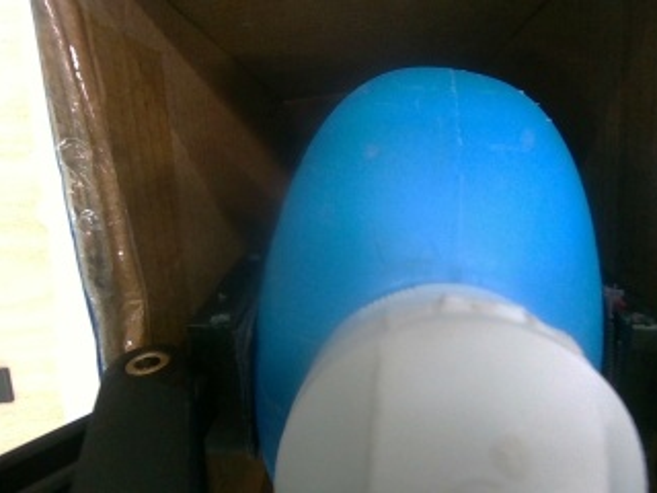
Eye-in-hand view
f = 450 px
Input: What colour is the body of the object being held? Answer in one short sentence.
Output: Its body is blue.
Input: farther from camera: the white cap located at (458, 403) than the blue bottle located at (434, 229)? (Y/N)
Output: N
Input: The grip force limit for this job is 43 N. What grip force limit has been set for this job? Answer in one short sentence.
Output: The grip force limit is 43 N.
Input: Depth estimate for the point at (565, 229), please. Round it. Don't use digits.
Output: Three inches
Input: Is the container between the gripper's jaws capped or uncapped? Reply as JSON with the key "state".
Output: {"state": "capped"}
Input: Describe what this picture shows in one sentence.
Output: A close-up view shows a blue bottle with a white cap between dark gripper jaws, with a brown cardboard box behind it.
